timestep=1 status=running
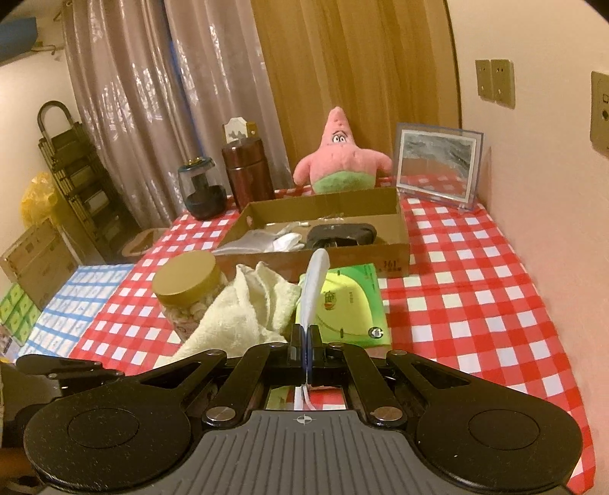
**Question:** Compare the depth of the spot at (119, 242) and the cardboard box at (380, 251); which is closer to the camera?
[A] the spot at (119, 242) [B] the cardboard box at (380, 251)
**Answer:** [B]

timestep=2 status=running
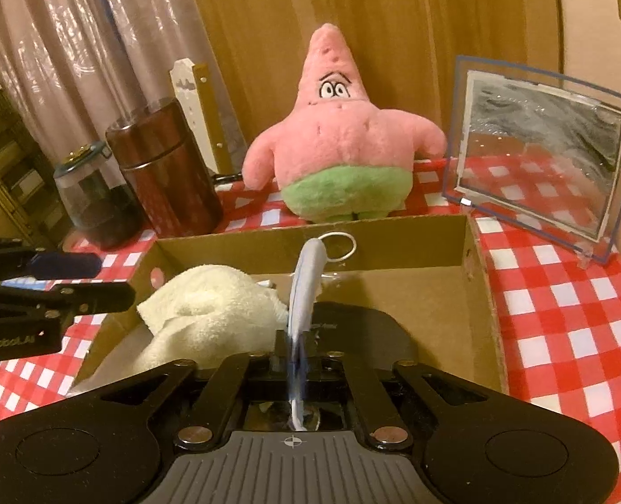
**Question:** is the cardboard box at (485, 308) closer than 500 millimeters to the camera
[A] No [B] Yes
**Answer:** [B]

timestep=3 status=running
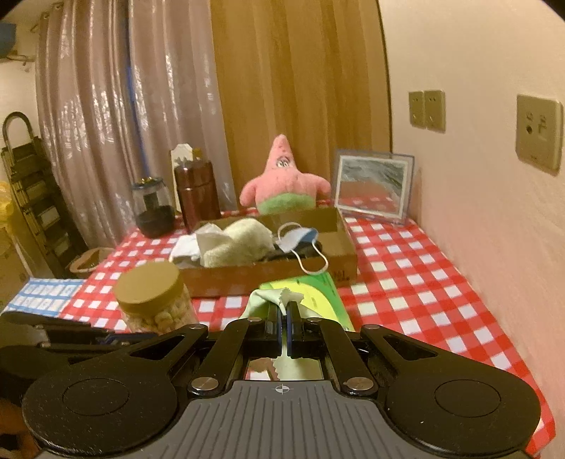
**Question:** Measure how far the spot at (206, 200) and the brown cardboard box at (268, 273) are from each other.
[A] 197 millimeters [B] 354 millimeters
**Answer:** [B]

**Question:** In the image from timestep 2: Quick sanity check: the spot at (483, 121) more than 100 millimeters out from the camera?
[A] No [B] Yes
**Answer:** [B]

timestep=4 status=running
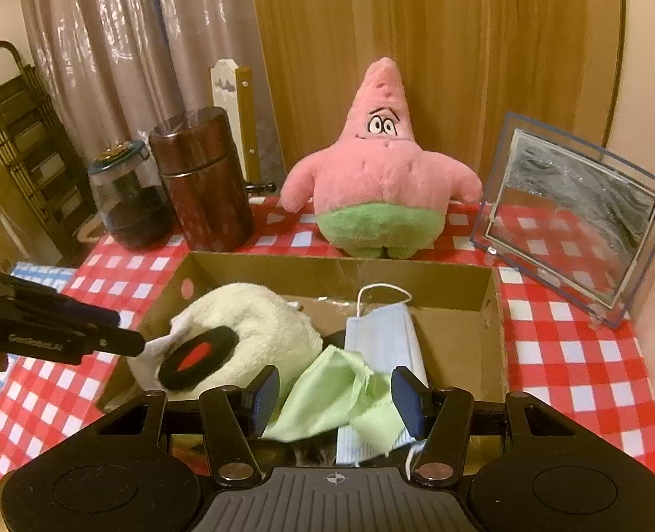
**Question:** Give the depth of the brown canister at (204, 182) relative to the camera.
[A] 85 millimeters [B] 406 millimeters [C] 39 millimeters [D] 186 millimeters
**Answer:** [B]

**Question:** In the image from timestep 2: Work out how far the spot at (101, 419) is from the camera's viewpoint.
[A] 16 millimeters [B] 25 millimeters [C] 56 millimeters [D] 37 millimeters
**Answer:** [C]

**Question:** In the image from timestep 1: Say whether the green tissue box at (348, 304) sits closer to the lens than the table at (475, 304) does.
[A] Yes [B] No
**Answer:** [A]

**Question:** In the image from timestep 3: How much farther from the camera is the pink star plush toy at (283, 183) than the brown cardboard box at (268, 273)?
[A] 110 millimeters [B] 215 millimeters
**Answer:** [B]

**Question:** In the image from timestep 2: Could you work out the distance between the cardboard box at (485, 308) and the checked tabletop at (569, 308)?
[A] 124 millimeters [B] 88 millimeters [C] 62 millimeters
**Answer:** [A]

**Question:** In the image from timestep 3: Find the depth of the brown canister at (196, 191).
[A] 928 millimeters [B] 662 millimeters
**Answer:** [B]

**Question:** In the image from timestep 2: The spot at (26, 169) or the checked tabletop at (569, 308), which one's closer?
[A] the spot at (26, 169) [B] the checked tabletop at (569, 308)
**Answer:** [B]

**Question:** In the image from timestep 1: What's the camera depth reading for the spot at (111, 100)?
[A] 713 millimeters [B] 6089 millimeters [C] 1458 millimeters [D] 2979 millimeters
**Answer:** [C]

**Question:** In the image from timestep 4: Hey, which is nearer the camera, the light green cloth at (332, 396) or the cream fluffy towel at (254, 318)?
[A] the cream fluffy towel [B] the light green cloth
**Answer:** [B]

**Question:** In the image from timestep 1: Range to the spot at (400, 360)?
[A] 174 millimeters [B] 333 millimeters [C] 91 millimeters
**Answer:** [C]

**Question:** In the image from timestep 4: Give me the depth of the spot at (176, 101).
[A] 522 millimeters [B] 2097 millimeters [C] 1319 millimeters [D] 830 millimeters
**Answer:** [C]

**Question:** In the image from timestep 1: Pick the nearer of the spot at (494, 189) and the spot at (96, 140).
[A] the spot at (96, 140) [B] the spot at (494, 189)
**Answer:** [B]

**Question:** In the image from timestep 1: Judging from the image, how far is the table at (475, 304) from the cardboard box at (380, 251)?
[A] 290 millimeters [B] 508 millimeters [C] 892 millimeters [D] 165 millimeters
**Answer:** [D]

